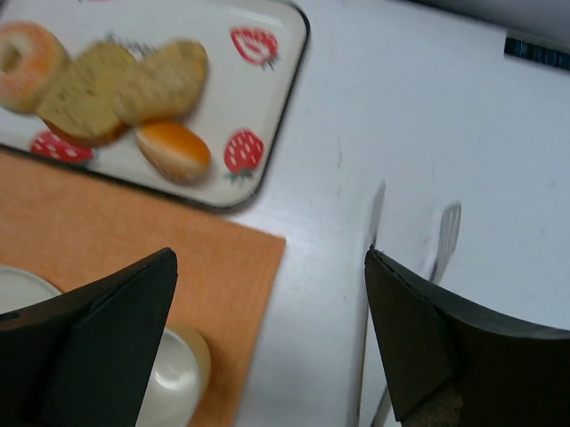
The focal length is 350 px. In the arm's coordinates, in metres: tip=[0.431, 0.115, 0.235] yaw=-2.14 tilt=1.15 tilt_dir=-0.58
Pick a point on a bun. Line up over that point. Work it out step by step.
Bun: at (173, 149)
Where the gripper would land: (271, 289)
Offset right in the picture ≈ -0.099 m
Offset up in the picture ≈ 0.130 m
Picture right, in the arm's axes = (cos(yaw), sin(yaw)) = (cos(-2.14), sin(-2.14)) = (-0.539, -0.842)
Picture up, in the arm's axes = (-sin(yaw), cos(yaw)) = (0.842, -0.539)
Move = offset right × picture right + offset up × picture up = -0.099 × (-0.539, -0.842) + 0.130 × (0.842, -0.539) = (0.163, 0.013) m
Target = tip + move = (0.431, 0.115) + (0.163, 0.013) = (0.594, 0.128) m
Length of the move = √(0.163² + 0.013²) = 0.164 m
Lined up before the move (within 0.02 m)? 0.164 ≥ 0.02, so no
